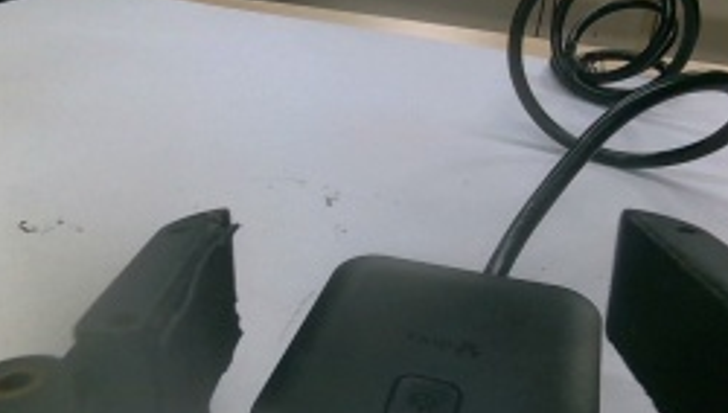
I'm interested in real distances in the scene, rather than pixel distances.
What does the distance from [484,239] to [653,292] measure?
6.50 inches

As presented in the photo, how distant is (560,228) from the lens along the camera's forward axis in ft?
0.849

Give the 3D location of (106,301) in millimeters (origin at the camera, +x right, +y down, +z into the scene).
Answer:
(-31, 11, 76)

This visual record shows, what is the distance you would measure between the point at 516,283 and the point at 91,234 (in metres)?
0.192

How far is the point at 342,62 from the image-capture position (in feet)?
1.417

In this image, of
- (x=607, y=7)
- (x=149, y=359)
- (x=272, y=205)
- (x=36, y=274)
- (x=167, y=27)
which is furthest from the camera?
(x=167, y=27)

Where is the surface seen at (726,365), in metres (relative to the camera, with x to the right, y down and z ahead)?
(0.042, 0.019, 0.073)

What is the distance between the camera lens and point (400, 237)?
25.6cm

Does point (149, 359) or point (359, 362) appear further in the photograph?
point (359, 362)

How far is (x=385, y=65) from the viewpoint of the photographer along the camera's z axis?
1.386 ft

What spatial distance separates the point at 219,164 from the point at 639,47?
1.388 meters

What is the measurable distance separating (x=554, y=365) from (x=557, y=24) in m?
0.309

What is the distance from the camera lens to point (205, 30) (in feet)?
1.638

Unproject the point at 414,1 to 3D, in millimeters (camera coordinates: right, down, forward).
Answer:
(129, -518, 1603)

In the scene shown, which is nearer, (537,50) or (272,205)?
(272,205)

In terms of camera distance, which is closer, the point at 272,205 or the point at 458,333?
the point at 458,333

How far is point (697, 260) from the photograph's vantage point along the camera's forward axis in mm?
81

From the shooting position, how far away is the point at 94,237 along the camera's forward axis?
0.261 meters

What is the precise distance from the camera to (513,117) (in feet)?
1.148

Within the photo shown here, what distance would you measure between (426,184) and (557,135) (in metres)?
0.073

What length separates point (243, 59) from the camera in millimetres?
441

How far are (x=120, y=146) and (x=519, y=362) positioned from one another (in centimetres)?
27.1

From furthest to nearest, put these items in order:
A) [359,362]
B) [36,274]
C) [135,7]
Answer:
[135,7] > [36,274] > [359,362]
